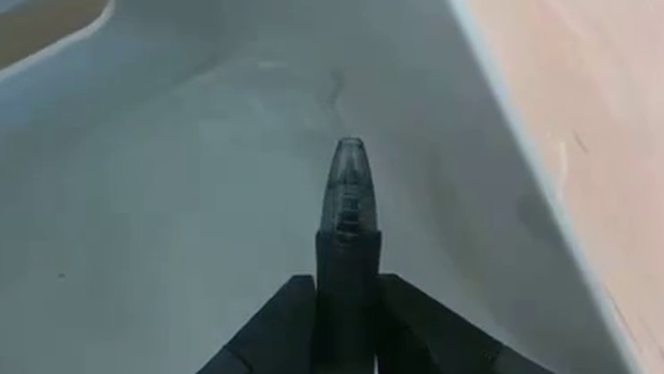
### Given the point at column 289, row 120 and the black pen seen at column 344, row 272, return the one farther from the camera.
point at column 289, row 120

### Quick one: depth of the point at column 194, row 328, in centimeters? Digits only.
14.9

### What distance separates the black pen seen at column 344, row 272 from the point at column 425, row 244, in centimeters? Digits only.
6.0

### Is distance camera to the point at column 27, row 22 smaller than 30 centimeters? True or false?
true

